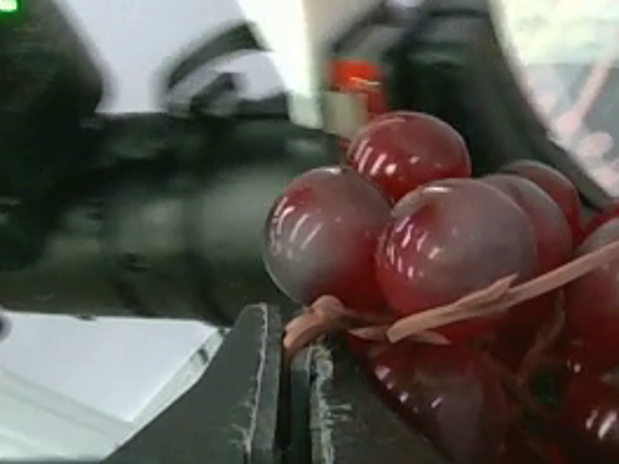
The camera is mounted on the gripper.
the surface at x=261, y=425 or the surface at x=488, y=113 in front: The surface at x=261, y=425
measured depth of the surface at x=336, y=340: 0.121m
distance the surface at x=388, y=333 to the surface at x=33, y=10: 0.111m
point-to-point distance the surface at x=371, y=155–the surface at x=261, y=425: 0.069m
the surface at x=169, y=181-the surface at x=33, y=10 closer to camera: The surface at x=33, y=10
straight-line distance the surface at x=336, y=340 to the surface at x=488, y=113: 0.087m
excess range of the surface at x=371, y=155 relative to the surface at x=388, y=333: 0.026m
